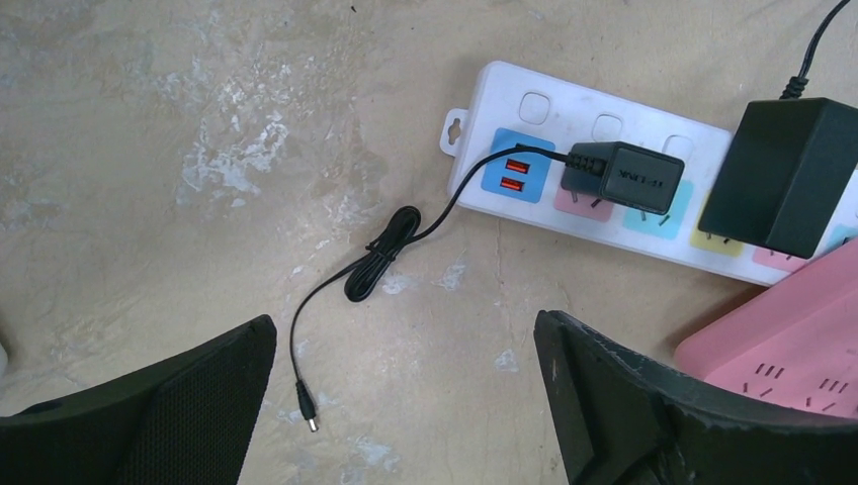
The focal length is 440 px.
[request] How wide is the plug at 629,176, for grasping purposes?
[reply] About 2.5 cm.
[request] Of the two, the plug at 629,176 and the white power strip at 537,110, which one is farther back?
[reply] The white power strip.
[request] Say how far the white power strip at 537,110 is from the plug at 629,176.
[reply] About 6.5 cm.
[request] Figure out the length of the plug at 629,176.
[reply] About 5.0 cm.
